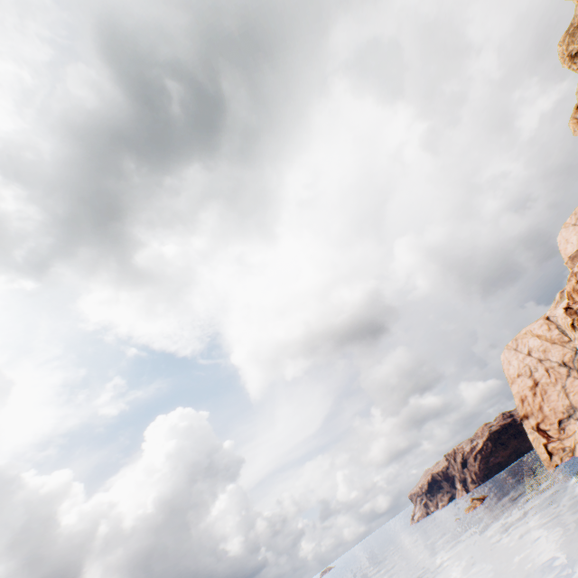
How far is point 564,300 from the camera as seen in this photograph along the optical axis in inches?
2926

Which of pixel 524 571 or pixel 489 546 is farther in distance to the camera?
pixel 489 546

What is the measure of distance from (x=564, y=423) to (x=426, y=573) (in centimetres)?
5143

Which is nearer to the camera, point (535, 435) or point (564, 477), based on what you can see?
point (564, 477)

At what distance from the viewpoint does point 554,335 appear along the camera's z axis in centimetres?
7750

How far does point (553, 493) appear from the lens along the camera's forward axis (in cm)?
5238

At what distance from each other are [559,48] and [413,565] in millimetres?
103148

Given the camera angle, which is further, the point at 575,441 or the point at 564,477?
the point at 575,441

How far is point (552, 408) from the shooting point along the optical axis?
77500mm

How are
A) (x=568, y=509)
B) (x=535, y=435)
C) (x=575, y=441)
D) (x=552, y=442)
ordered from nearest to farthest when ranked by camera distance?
(x=568, y=509)
(x=575, y=441)
(x=552, y=442)
(x=535, y=435)

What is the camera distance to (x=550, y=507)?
155ft

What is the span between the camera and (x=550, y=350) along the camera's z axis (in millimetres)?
79500

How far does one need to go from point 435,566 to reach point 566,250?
277 feet

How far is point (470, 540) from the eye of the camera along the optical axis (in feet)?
196

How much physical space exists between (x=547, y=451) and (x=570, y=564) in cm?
5539

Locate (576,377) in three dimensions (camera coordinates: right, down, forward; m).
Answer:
(73.16, 22.39, 73.50)

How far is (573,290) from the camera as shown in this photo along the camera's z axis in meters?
60.5

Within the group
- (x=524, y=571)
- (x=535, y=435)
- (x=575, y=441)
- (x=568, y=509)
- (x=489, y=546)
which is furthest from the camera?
(x=535, y=435)

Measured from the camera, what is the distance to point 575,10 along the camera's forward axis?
2720 cm

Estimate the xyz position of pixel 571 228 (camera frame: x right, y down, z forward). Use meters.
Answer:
(77.58, -16.51, 79.44)

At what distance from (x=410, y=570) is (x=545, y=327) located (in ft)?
235

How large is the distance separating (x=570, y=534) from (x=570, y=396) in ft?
177

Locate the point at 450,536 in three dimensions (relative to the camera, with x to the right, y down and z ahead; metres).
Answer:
(41.98, 64.32, 75.25)
